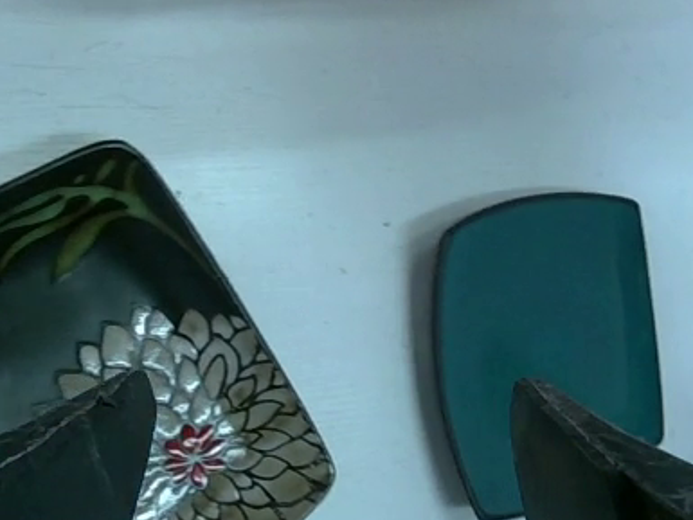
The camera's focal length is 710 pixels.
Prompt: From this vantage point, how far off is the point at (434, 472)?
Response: About 39.9 cm.

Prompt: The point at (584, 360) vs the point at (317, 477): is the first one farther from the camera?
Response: yes

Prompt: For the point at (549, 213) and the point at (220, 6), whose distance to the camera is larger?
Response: That would be the point at (549, 213).

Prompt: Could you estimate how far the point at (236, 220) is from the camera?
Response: I'd say 34.6 cm.

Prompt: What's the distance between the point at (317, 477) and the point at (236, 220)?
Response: That's roughly 13.0 cm.

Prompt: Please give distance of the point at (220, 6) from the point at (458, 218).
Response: They're about 17.3 cm apart.

